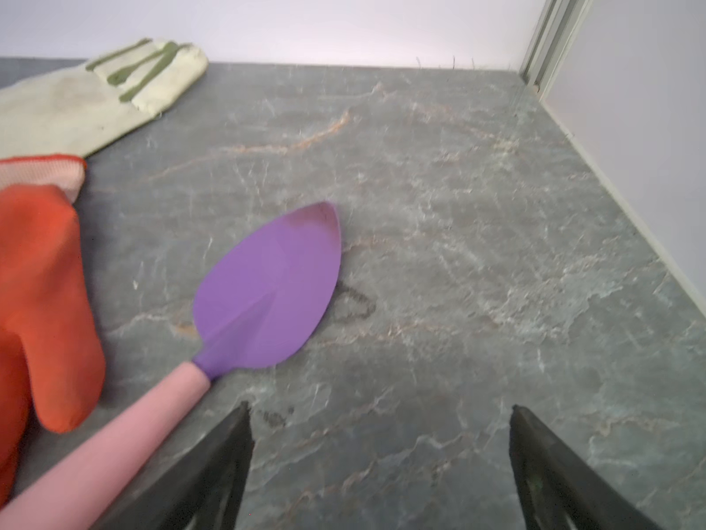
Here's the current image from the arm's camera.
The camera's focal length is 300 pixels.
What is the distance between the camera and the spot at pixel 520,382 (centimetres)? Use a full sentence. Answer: The camera sees the spot at pixel 520,382 at a depth of 15.2 cm.
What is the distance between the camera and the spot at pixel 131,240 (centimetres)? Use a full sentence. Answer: The camera sees the spot at pixel 131,240 at a depth of 20.4 cm.
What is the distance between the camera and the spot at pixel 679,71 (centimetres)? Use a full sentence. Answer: The camera sees the spot at pixel 679,71 at a depth of 20.6 cm.
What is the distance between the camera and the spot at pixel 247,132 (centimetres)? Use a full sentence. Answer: The camera sees the spot at pixel 247,132 at a depth of 27.2 cm.
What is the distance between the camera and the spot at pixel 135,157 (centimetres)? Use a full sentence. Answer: The camera sees the spot at pixel 135,157 at a depth of 25.1 cm.
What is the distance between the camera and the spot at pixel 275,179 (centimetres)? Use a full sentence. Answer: The camera sees the spot at pixel 275,179 at a depth of 23.8 cm.
